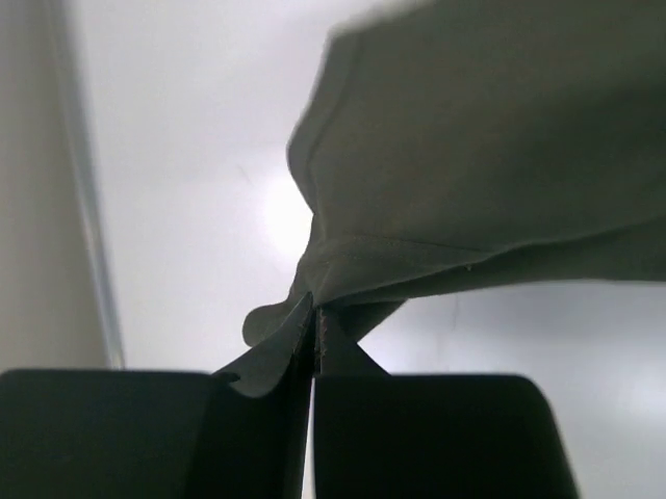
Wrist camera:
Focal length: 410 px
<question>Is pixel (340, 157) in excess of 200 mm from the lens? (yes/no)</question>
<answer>yes</answer>
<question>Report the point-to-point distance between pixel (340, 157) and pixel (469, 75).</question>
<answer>91 mm</answer>
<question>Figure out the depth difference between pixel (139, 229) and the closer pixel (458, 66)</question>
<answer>124 mm</answer>
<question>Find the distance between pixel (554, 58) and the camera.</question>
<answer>217 mm</answer>
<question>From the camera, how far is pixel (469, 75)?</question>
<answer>237 mm</answer>
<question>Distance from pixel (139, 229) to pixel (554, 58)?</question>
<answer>337 mm</answer>
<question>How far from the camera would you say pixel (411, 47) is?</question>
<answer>255 mm</answer>
